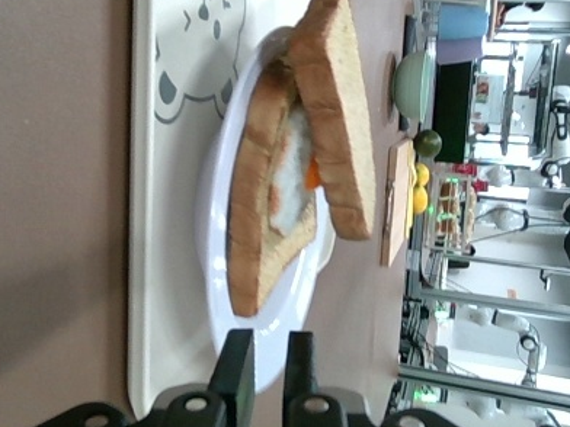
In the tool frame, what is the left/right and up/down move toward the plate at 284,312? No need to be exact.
1 cm left, 6 cm down
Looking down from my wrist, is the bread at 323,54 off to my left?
no
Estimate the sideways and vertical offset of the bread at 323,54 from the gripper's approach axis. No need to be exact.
2 cm right, 11 cm up
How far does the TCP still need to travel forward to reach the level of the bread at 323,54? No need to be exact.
12 cm
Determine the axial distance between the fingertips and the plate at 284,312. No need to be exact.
23 cm
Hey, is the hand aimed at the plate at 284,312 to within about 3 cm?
no
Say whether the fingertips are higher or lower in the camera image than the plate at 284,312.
lower
